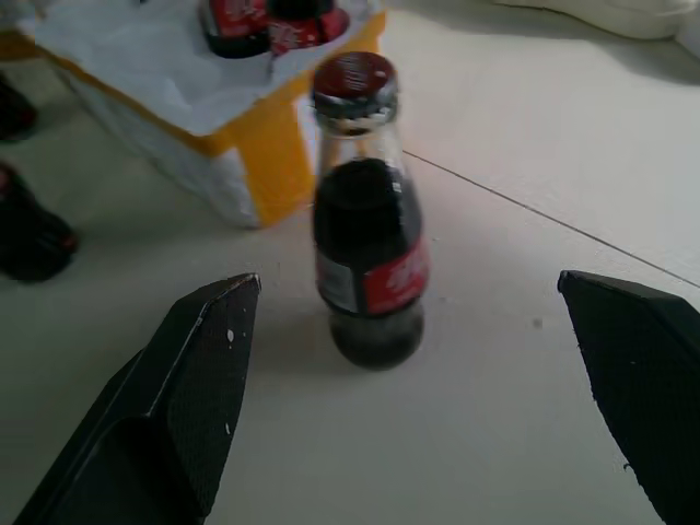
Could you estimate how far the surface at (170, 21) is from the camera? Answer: I'd say 34.0 centimetres.
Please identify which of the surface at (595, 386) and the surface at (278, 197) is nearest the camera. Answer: The nearer one is the surface at (595, 386).
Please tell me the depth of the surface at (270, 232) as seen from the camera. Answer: Depth: 31.6 centimetres.
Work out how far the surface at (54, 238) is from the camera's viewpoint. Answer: It's 31.0 centimetres away.
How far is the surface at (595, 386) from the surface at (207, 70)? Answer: roughly 29.8 centimetres
